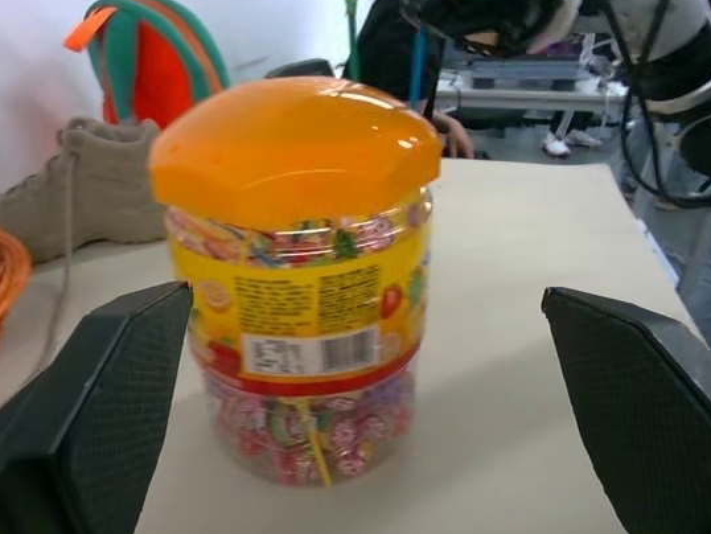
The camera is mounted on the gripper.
Of pixel [656, 401] and pixel [369, 189], the one nearer the lens is pixel [656, 401].
From where the picture was taken, the jar located at [298, 280] is about 222 millimetres away.
From the camera's viewpoint, the closer of pixel [600, 305] and pixel [452, 32] is pixel [600, 305].
In terms of distance to the camera, between pixel [354, 315] and pixel [703, 12] the larger belongs to pixel [703, 12].
The camera is separated from pixel [246, 271] by 220 millimetres.
